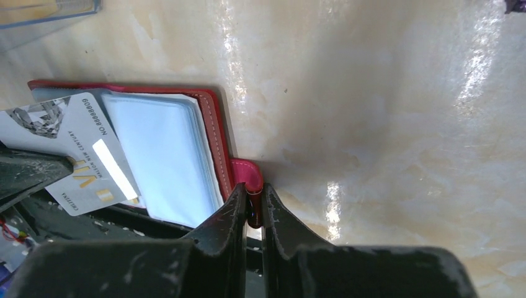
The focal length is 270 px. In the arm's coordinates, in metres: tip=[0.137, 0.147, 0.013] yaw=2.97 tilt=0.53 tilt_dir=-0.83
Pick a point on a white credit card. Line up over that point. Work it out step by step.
White credit card: at (59, 126)
Spot straight below the gripper: (259, 183)
Offset right in the picture ≈ -0.111 m
Offset up in the picture ≈ 0.026 m
Picture right, in the arm's axes = (cos(yaw), sin(yaw)) = (cos(2.97), sin(2.97)) = (-0.985, 0.171)
Picture up, in the arm's axes = (-sin(yaw), cos(yaw)) = (-0.171, -0.985)
Move = offset right * picture right + offset up * picture up = -0.111 * (-0.985, 0.171) + 0.026 * (-0.171, -0.985) = (0.105, -0.045) m
Goal = tip + move = (0.137, 0.147) + (0.105, -0.045) = (0.242, 0.102) m
Distance to move = sqrt(0.105^2 + (-0.045)^2) = 0.114 m
Lined up to begin with (within 0.02 m)? 0.114 >= 0.02, so no
